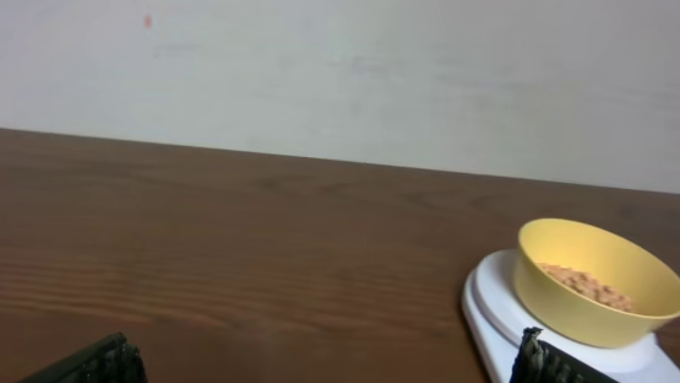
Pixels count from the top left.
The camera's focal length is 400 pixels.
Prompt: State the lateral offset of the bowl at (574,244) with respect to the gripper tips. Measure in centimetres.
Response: Approximately 21.6 centimetres right.

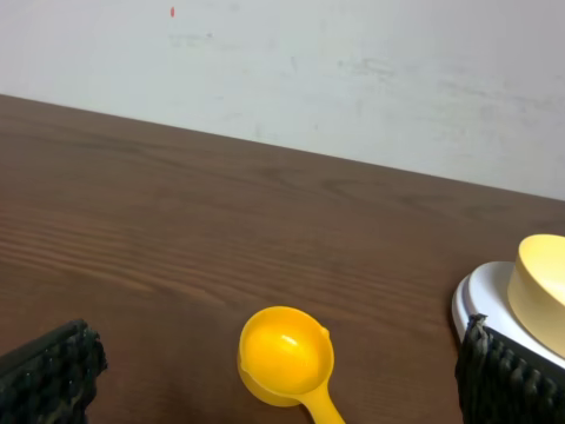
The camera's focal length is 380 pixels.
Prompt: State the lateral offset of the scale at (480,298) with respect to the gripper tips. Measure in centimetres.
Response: Approximately 16.9 centimetres right.

